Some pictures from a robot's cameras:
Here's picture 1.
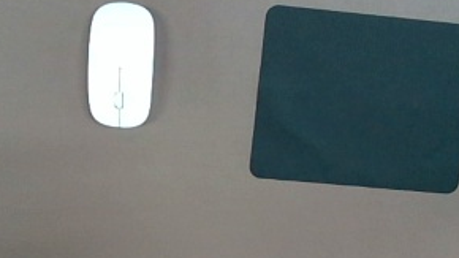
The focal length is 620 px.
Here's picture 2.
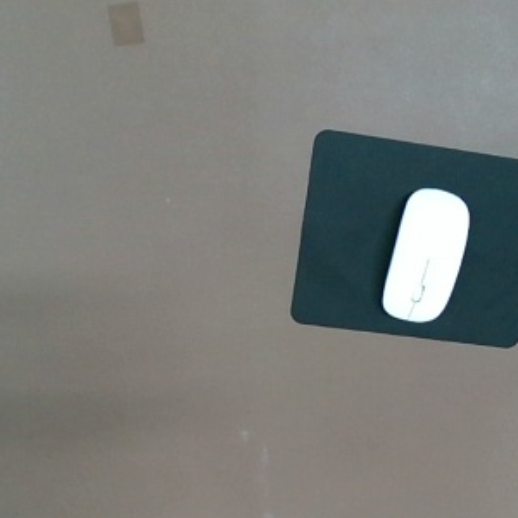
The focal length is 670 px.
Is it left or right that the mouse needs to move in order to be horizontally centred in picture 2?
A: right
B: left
B
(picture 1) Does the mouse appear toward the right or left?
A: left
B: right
A
